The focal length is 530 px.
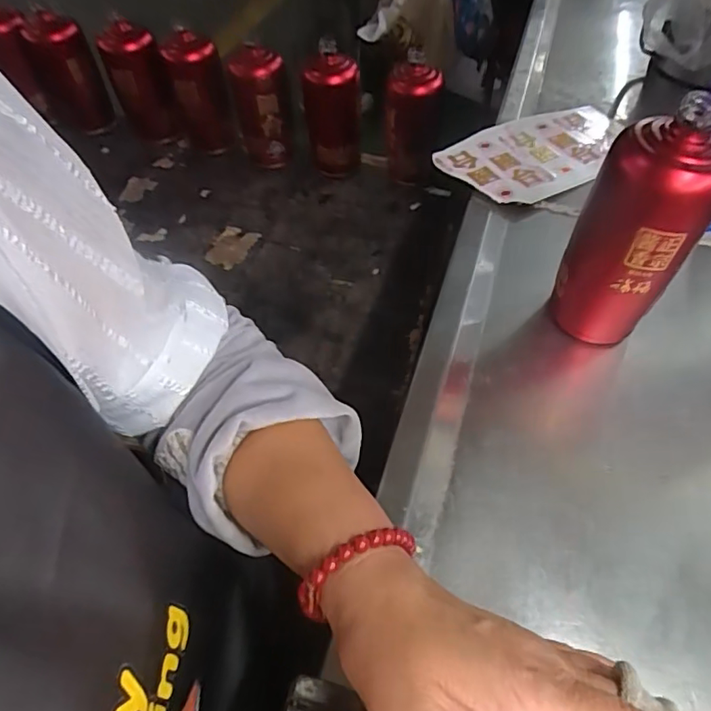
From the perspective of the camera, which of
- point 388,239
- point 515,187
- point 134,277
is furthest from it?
point 388,239

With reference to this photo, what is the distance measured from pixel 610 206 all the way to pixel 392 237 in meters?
0.46

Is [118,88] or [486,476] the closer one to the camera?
[486,476]

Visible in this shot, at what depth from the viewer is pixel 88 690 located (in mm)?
187

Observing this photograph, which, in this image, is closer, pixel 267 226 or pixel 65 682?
pixel 65 682

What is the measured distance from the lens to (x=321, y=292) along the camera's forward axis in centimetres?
71.7

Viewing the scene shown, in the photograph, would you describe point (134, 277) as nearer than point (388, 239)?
Yes

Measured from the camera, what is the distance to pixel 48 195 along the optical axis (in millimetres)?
231

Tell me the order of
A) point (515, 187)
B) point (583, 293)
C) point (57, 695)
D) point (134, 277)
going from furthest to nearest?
point (515, 187) > point (583, 293) > point (134, 277) > point (57, 695)

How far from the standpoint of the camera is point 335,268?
0.74m

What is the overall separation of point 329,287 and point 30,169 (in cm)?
50.4

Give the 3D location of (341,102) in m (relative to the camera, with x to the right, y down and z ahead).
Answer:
(-0.015, -0.361, 0.770)

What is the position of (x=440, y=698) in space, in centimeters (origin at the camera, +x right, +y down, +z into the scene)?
(3.0, 11.7, 17.4)

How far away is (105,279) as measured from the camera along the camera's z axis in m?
0.26

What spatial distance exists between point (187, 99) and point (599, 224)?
2.371 ft

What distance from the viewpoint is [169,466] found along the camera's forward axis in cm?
32.4

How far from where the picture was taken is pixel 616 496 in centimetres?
34.7

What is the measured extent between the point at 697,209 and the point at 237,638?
0.41 metres

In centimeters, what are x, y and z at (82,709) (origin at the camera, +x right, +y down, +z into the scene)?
(-8.9, 11.8, 18.3)

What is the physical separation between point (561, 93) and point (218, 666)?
738mm

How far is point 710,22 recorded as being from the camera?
64.0 centimetres

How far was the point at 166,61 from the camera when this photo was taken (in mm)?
824

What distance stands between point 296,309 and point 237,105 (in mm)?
378
